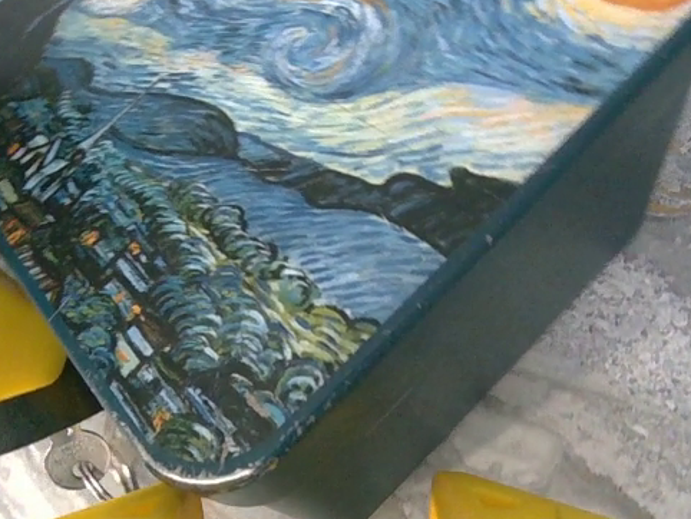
Suppose the dark block at (25, 413) gets bumped leftward in the photo. Does that move it toward the centre? Answer: No
If the two vertical halves of the frame changed places, would the dark block at (25, 413) be found to the left of the centre line? Answer: No
